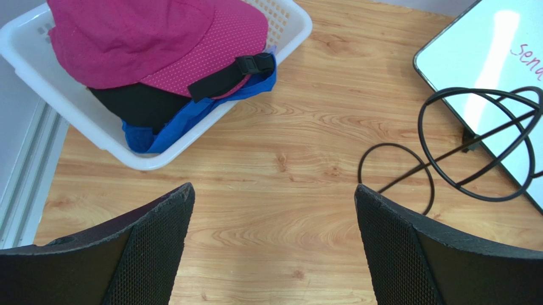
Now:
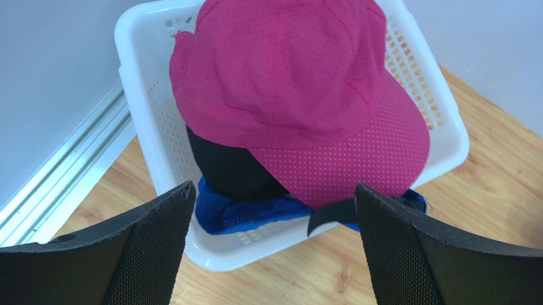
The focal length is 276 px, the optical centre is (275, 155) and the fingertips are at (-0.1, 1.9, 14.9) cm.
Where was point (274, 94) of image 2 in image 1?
[125, 25]
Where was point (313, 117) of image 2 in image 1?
[160, 29]
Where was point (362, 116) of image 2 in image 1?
[200, 19]
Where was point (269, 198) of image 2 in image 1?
[177, 112]
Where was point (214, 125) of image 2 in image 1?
[103, 71]
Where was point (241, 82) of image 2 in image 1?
[99, 28]
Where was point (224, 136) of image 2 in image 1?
[115, 78]
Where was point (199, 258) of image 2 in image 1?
[139, 164]
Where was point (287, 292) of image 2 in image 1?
[242, 188]
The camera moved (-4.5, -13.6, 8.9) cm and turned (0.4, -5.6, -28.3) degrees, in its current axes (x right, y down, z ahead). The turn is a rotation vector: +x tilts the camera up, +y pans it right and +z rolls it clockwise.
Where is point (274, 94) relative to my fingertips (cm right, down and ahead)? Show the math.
Match in image 1: (125, 25)
Lens distortion: small
Without the rotation = (125, 25) rotated by (-0.4, 5.6, 28.3) degrees = (232, -15)
Disparity in y = -15 - 94 = -109 px
Pixels from centre = -15 - 155 = -170 px
Depth = (focal length * move down - pixels from centre * move ahead) / disparity = (276 * (-13.6) - (-170) * 8.9) / (-109) = (-3753.6 - (-1513)) / (-109) = -2240.6 / (-109) = 20.6 cm
Right of the camera = (x - centre x) * depth / focal length = (274 - 275) * 20.6 / 276 = -0.1 cm
Down from the camera = (y - centre y) * depth / focal length = (94 - 155) * 20.6 / 276 = -4.6 cm
Offset = (right, down, depth) - fingertips = (-0.1, -4.6, 20.6) - (-0.1, 1.9, 14.9) = (0.0, -6.5, 5.7) cm
Is that point where the fingertips would close? no
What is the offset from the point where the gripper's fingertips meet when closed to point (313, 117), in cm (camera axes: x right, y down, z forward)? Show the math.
Match in image 1: (160, 29)
Lens distortion: small
Without the rotation = (160, 29) rotated by (-0.4, 5.6, 28.3) degrees = (260, 2)
Disparity in y = 2 - 117 = -115 px
Pixels from centre = 2 - 155 = -153 px
Depth = (focal length * move down - pixels from centre * move ahead) / disparity = (276 * (-13.6) - (-153) * 8.9) / (-115) = (-3753.6 - (-1361.7)) / (-115) = -2391.9 / (-115) = 20.8 cm
Right of the camera = (x - centre x) * depth / focal length = (313 - 275) * 20.8 / 276 = 2.9 cm
Down from the camera = (y - centre y) * depth / focal length = (117 - 155) * 20.8 / 276 = -2.9 cm
Offset = (right, down, depth) - fingertips = (2.9, -2.9, 20.8) - (-0.1, 1.9, 14.9) = (3.0, -4.8, 5.9) cm
Is that point where the fingertips would close? no
